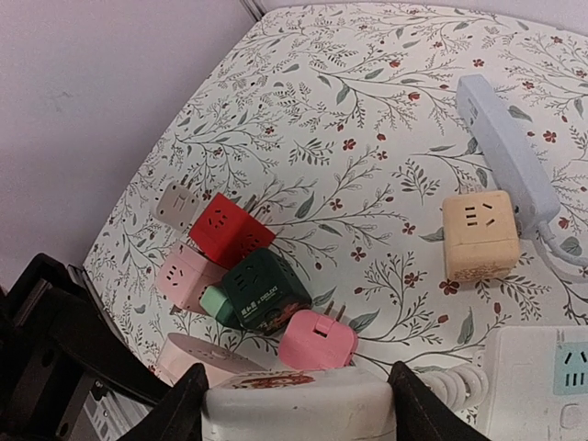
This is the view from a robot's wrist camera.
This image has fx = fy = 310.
Query: From the camera's point of view, which is nearer: the spot at pixel [77, 45] or the spot at pixel [501, 112]?
Result: The spot at pixel [501, 112], by the look of it.
Query: How far off is the spot at pixel [568, 231] from whoever took this picture? Report lengths in m.
Result: Somewhere near 0.211m.
Query: Can you tell how far the spot at pixel [155, 23] is from the camera? Report lengths in m.
Result: 0.506m, roughly.
